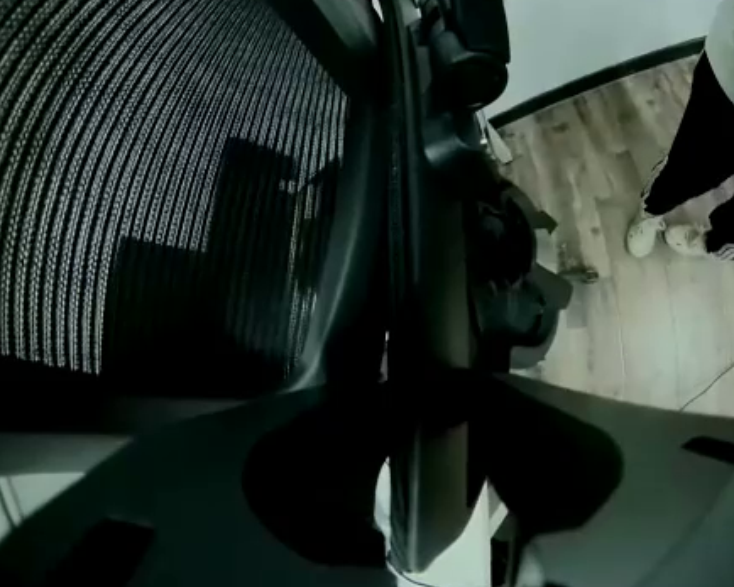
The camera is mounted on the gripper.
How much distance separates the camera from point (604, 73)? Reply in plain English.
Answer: The distance between the lens and point (604, 73) is 48.3 centimeters.
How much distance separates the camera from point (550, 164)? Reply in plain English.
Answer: The distance between the lens and point (550, 164) is 78.5 centimeters.
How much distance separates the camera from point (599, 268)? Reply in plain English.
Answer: The distance between the lens and point (599, 268) is 68.6 centimeters.
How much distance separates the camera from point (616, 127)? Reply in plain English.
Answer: The distance between the lens and point (616, 127) is 54.1 centimeters.
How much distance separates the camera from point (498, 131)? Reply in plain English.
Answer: The distance between the lens and point (498, 131) is 95.7 centimeters.
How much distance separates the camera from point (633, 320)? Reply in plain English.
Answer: The distance between the lens and point (633, 320) is 59.2 centimeters.
